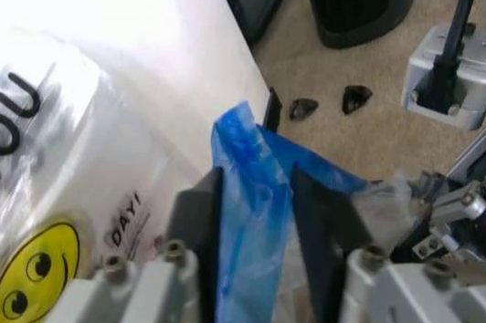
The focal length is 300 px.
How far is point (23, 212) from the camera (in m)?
0.273
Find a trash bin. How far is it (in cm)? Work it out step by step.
Position in the image: (358, 5)
Edge pixels: (312, 8), (409, 8)
Span in pixels = 409 - 312 = 97 px
Actual span: about 21.3 cm
Distance from the camera = focal length * actual span / span in pixels = 300 * 21.3 / 97 = 65.9 cm
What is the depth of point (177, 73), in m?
0.484
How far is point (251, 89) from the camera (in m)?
0.669
